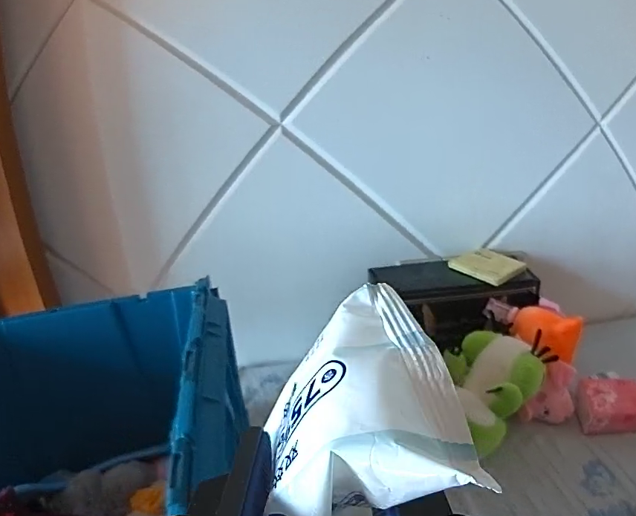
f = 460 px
Q1. Please tell me the depth of the surface at (267,399) as seen from the camera. Use metres. A rough figure will do. Format: JSON
A1. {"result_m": 0.77}

Q2. Is the surface at (580,361) farther from the camera than the surface at (564,489)? Format: JSON
A2. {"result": true}

Q3. Looking at this photo, what's the depth of the surface at (580,450) (metres)? A rough figure will do. Format: JSON
A3. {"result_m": 0.58}

Q4. Estimate depth: the surface at (65,160). Use metres. A rough figure will do. Format: JSON
A4. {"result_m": 0.69}

Q5. Less than 1 metre from the camera: is that where the surface at (291,98) is? Format: JSON
A5. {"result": true}

